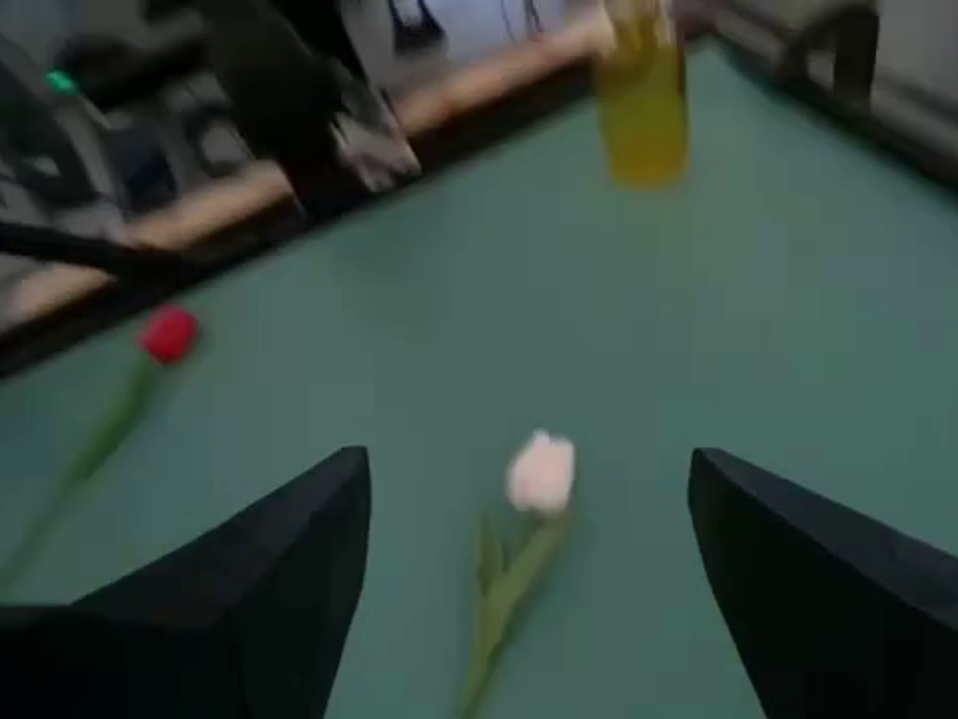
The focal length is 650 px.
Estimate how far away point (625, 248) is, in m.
0.449
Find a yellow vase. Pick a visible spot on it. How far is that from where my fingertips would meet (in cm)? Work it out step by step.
Where the fingertips would meet: at (538, 473), depth ≈ 10.9 cm
Yellow vase: at (639, 62), depth ≈ 42.7 cm
Forward = object depth − fingertip depth = 42.7 − 10.9 = 31.8 cm
Right of the fingertips ≈ 9.8 cm
Down from the fingertips ≈ -21.7 cm
Straight-line distance = √(forward² + right² + down²) = √(31.8² + 9.8² + (-21.7)²) = 39.7 cm
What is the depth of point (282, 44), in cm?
46.9
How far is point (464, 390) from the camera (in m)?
0.414
